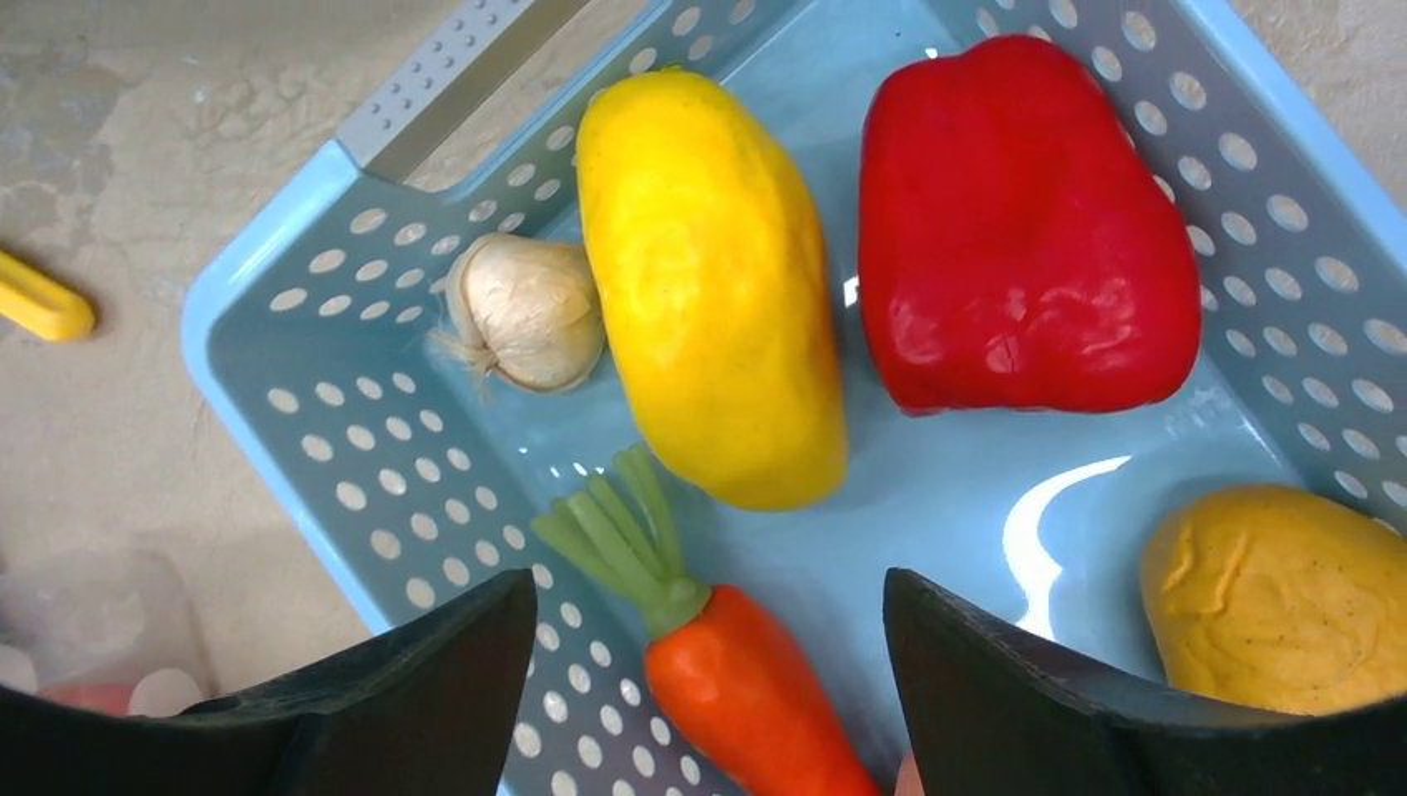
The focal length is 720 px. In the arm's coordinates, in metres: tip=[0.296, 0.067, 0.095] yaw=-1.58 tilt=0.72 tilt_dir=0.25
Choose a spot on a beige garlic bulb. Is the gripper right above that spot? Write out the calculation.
Beige garlic bulb: pixel (520, 286)
Where the gripper would land: (763, 509)
Error right in the picture ≈ -0.059 m
Error up in the picture ≈ 0.067 m
Picture right, in the arm's axes = (cos(yaw), sin(yaw)) = (cos(-1.58), sin(-1.58)) = (-0.009, -1.000)
Picture up, in the arm's axes = (-sin(yaw), cos(yaw)) = (1.000, -0.009)
Move = error right × picture right + error up × picture up = -0.059 × (-0.009, -1.000) + 0.067 × (1.000, -0.009) = (0.068, 0.058) m
Target = tip + move = (0.296, 0.067) + (0.068, 0.058) = (0.364, 0.125) m
Distance to move = √(0.068² + 0.058²) = 0.089 m
Lined up (within 0.02 m)? 0.089 ≥ 0.02, so no
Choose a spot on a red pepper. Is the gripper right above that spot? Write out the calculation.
Red pepper: pixel (1032, 297)
Where the gripper would land: (763, 509)
Error right in the picture ≈ 0.065 m
Error up in the picture ≈ 0.059 m
Picture right, in the arm's axes = (cos(yaw), sin(yaw)) = (cos(-1.58), sin(-1.58)) = (-0.009, -1.000)
Picture up, in the arm's axes = (-sin(yaw), cos(yaw)) = (1.000, -0.009)
Move = error right × picture right + error up × picture up = 0.065 × (-0.009, -1.000) + 0.059 × (1.000, -0.009) = (0.058, -0.066) m
Target = tip + move = (0.296, 0.067) + (0.058, -0.066) = (0.354, 0.001) m
Distance to move = √(0.058² + (-0.066)²) = 0.088 m
Lined up (within 0.02 m)? 0.088 ≥ 0.02, so no
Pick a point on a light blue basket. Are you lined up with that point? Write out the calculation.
Light blue basket: pixel (1009, 501)
Where the gripper would land: (763, 509)
Error right in the picture ≈ 0.074 m
Error up in the picture ≈ 0.005 m
Picture right, in the arm's axes = (cos(yaw), sin(yaw)) = (cos(-1.58), sin(-1.58)) = (-0.009, -1.000)
Picture up, in the arm's axes = (-sin(yaw), cos(yaw)) = (1.000, -0.009)
Move = error right × picture right + error up × picture up = 0.074 × (-0.009, -1.000) + 0.005 × (1.000, -0.009) = (0.004, -0.074) m
Target = tip + move = (0.296, 0.067) + (0.004, -0.074) = (0.300, -0.007) m
Distance to move = √(0.004² + (-0.074)²) = 0.074 m
Lined up (within 0.02 m)? 0.074 ≥ 0.02, so no
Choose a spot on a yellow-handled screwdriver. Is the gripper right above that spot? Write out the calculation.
Yellow-handled screwdriver: pixel (42, 305)
Where the gripper would land: (763, 509)
Error right in the picture ≈ -0.259 m
Error up in the picture ≈ 0.070 m
Picture right, in the arm's axes = (cos(yaw), sin(yaw)) = (cos(-1.58), sin(-1.58)) = (-0.009, -1.000)
Picture up, in the arm's axes = (-sin(yaw), cos(yaw)) = (1.000, -0.009)
Move = error right × picture right + error up × picture up = -0.259 × (-0.009, -1.000) + 0.070 × (1.000, -0.009) = (0.072, 0.258) m
Target = tip + move = (0.296, 0.067) + (0.072, 0.258) = (0.368, 0.325) m
Distance to move = √(0.072² + 0.258²) = 0.268 m
Lined up (within 0.02 m)? 0.268 ≥ 0.02, so no
